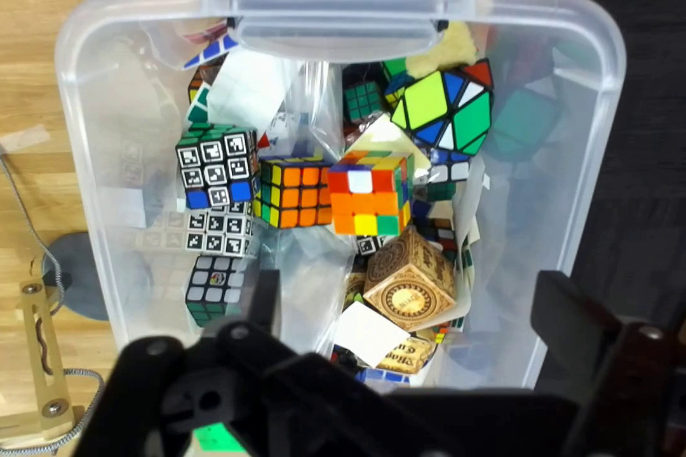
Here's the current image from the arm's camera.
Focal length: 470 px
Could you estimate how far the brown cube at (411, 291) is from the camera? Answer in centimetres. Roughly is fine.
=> The depth at the brown cube at (411, 291) is 40 centimetres.
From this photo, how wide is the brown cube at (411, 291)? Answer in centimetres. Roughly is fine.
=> In reality, the brown cube at (411, 291) is 8 centimetres wide.
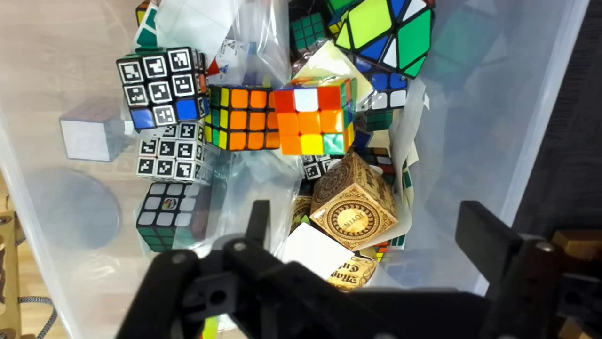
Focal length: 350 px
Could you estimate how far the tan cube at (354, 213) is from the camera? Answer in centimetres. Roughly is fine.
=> The depth at the tan cube at (354, 213) is 31 centimetres.
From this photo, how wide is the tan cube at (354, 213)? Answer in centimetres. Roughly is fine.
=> In reality, the tan cube at (354, 213) is 8 centimetres wide.
